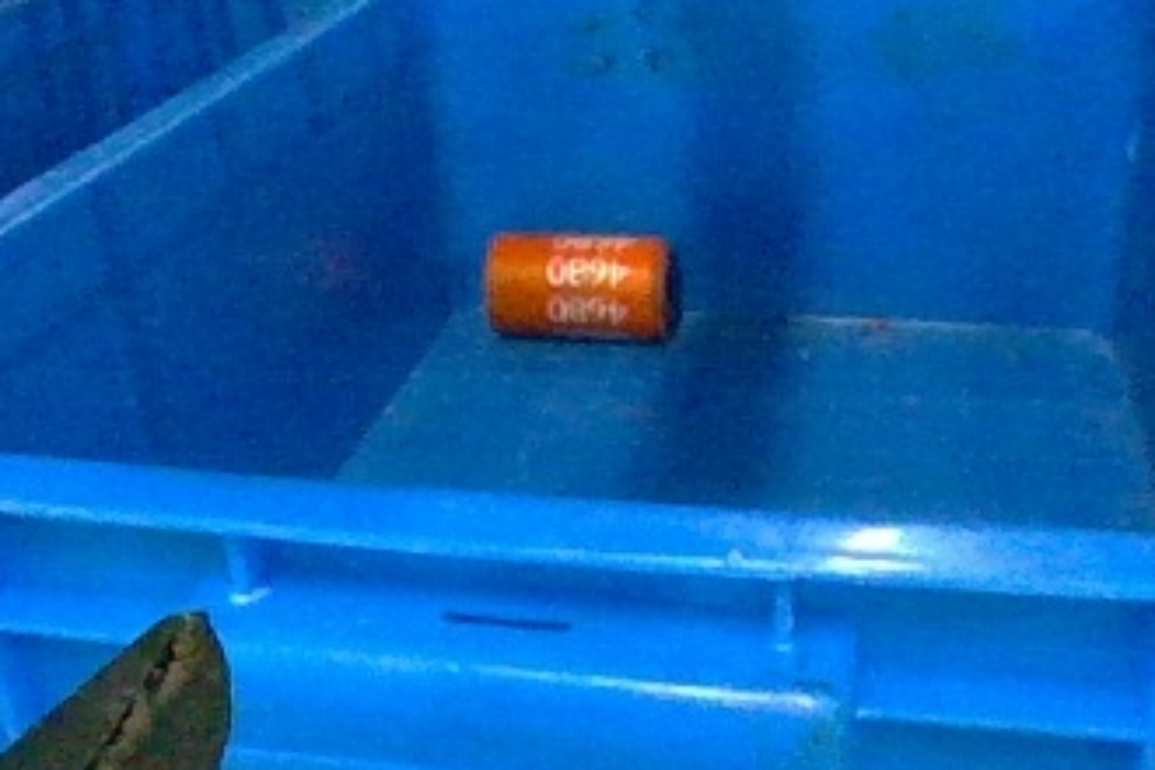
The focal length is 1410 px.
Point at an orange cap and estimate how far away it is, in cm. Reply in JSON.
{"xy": [554, 285], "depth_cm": 60.4}
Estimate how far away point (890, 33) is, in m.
0.561
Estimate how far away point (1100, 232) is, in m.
0.572
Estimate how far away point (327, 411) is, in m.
0.512
